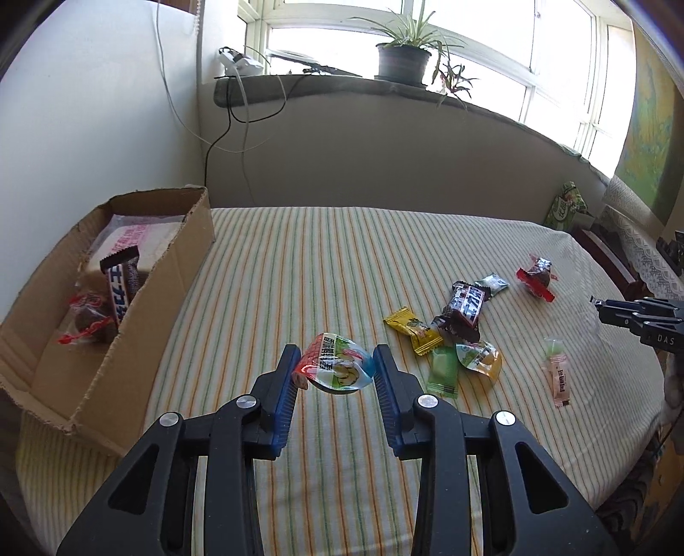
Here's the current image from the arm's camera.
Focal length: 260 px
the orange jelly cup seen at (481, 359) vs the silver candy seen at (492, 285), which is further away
silver candy
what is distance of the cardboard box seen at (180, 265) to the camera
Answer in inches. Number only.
7.4
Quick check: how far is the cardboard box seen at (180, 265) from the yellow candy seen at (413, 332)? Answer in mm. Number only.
194
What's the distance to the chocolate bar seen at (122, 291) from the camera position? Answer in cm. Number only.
15.3
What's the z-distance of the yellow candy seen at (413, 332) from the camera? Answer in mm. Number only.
192
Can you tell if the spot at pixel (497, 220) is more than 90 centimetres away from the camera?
No
